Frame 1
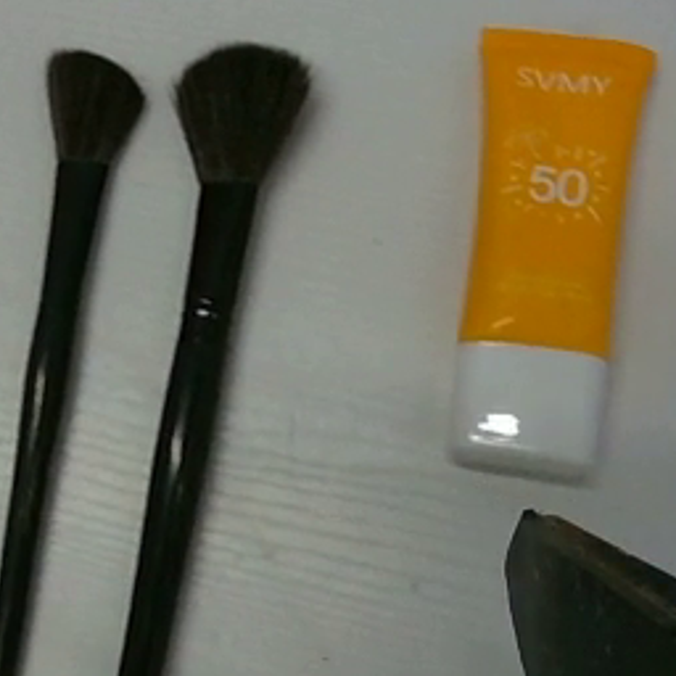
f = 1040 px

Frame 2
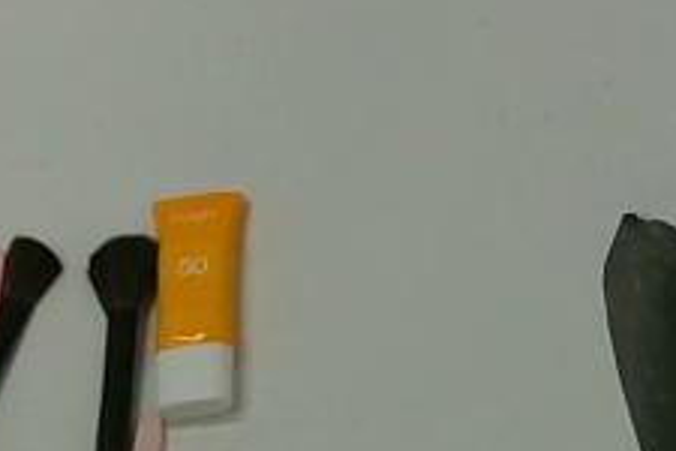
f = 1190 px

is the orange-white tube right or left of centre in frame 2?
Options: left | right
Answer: left
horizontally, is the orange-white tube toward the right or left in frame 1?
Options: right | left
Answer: right
